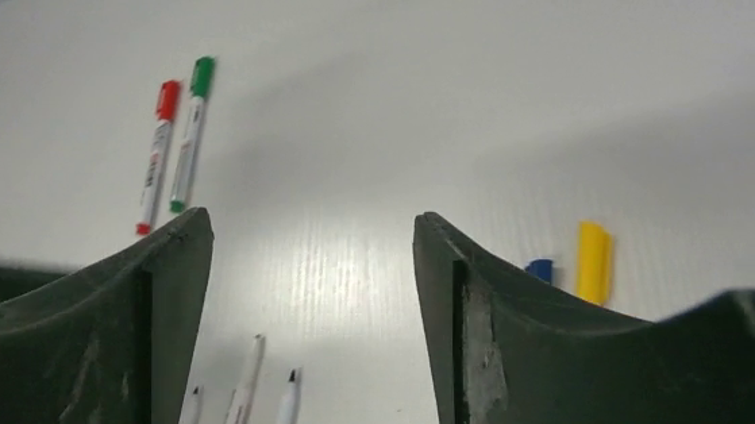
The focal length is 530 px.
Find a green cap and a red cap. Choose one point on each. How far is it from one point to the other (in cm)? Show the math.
Green cap: at (204, 68), depth ~ 45.1 cm
Red cap: at (168, 100), depth ~ 45.7 cm
Offset across the image ~ 4.2 cm
Depth offset = 45.7 - 45.1 = 0.6 cm
Total distance = sqrt(offset across the image**2 + depth offset**2) = sqrt(4.2**2 + 0.6**2) = 4.2 cm
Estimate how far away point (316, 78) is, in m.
0.394
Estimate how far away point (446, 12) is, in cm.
36.2
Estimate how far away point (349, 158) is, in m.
0.350
